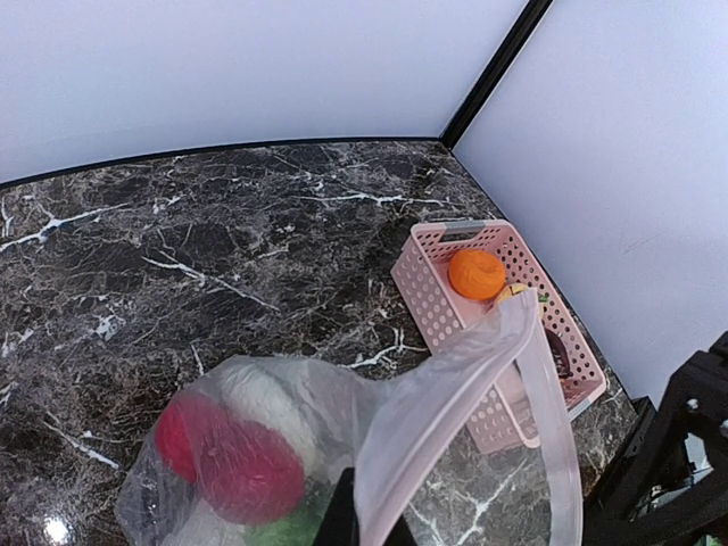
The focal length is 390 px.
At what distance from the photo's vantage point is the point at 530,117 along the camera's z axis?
711 millimetres

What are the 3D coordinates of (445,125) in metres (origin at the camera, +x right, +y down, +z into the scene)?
(0.212, -0.347, 0.850)

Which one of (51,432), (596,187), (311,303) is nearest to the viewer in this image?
(51,432)

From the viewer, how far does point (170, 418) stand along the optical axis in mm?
256

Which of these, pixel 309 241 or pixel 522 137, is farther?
pixel 522 137

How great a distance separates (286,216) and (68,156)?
33.4 cm

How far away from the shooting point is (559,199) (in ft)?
2.324

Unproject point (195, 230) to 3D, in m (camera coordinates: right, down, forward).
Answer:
(-0.195, -0.054, 0.450)

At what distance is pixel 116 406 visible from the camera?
30.3 cm

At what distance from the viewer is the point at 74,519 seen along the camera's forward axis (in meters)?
0.228

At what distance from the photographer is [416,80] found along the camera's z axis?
2.232 feet

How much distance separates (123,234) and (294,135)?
1.168 ft

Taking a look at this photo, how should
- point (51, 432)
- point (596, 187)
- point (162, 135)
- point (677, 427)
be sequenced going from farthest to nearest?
point (596, 187), point (162, 135), point (51, 432), point (677, 427)

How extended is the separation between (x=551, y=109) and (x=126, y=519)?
903 millimetres

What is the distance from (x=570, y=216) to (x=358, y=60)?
1.641 feet

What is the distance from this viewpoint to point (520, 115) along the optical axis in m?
0.729

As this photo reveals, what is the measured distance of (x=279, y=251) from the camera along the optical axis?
480mm

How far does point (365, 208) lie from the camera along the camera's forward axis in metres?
0.587

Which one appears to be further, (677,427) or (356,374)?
(356,374)

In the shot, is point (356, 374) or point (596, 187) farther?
point (596, 187)

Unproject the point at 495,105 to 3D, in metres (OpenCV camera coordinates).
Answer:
(0.312, -0.374, 0.770)

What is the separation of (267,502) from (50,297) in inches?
12.35

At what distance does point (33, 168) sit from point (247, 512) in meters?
0.521
